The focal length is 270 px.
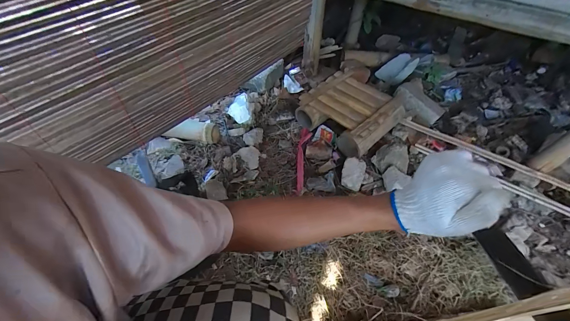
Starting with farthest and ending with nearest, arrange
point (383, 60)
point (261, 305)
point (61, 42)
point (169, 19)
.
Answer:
point (383, 60)
point (169, 19)
point (61, 42)
point (261, 305)

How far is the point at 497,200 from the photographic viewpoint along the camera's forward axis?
27.3cm

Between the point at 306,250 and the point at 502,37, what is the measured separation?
1.848 metres

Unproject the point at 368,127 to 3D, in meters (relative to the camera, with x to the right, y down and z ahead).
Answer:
(0.279, -0.110, 0.895)

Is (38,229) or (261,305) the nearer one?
(38,229)

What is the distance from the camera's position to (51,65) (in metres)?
0.489

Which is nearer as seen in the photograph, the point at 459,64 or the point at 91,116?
the point at 91,116

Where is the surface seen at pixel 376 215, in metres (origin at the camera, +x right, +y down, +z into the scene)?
(0.123, 0.074, 0.362)

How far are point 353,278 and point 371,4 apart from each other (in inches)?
49.62

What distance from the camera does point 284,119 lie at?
1.043 m

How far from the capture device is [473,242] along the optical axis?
2.443 feet

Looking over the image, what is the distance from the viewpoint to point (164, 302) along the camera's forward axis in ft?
1.032

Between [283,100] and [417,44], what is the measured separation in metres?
1.010

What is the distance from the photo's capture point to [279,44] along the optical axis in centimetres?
95.0

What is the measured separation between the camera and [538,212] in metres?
0.847

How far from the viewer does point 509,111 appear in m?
1.238

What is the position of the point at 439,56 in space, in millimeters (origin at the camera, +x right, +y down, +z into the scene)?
(805, -543, 1401)

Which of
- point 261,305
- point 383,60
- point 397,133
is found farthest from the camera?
point 383,60

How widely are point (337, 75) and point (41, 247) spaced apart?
104.4cm

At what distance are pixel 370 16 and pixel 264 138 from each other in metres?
0.907

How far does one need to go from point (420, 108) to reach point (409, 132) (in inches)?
5.40

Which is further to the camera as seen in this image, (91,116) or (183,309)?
(91,116)

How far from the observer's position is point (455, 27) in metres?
1.786
